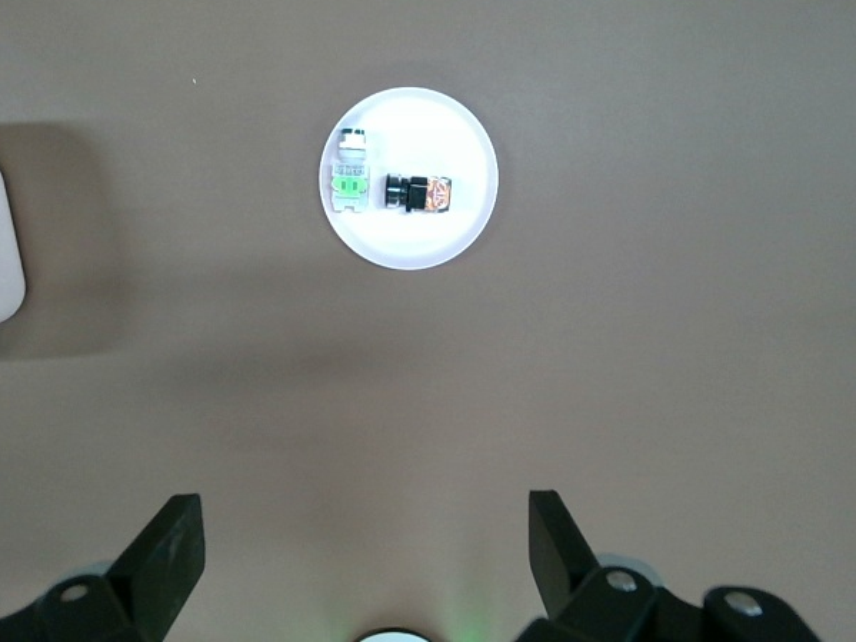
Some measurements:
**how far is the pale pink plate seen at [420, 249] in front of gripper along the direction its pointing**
441 millimetres

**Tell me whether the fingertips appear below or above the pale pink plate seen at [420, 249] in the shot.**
below

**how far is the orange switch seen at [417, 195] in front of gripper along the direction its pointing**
417 millimetres

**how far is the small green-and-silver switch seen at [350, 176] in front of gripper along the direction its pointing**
414 millimetres

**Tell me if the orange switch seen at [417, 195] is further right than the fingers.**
yes

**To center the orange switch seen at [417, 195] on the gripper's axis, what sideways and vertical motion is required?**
31 millimetres to the right and 120 millimetres up

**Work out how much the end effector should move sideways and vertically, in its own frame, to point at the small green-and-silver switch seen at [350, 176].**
37 millimetres to the left and 139 millimetres up

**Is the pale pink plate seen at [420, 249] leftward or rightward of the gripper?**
right

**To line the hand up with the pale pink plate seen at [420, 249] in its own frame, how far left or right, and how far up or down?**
35 millimetres to the right and 65 millimetres up

